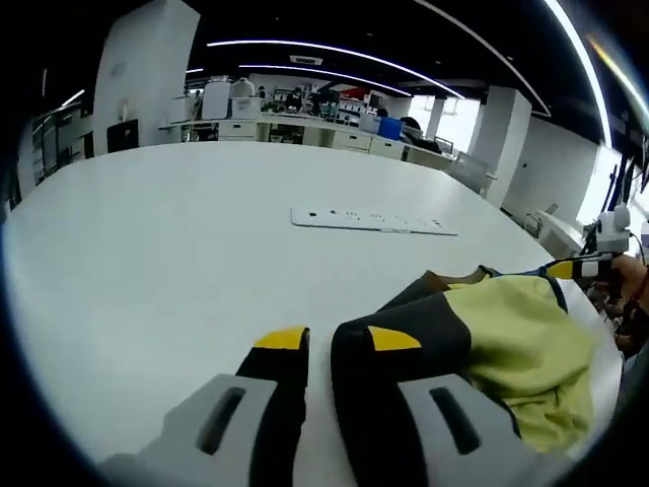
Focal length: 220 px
How far does the camera sit from the spot at pixel (242,177) in cm? 40.1 cm.
Can you tell me which is farther away, the spot at pixel (167,129) or the spot at pixel (173,239)? The spot at pixel (167,129).
In terms of depth, which comes first from the camera: the spot at pixel (466,126) or the spot at pixel (374,85)? The spot at pixel (466,126).
Are the camera and the spot at pixel (295,247) separated by more than 10 cm? Yes.
Can you measure the spot at pixel (374,85) to the spot at pixel (242,177) in cm? 704.9 cm.
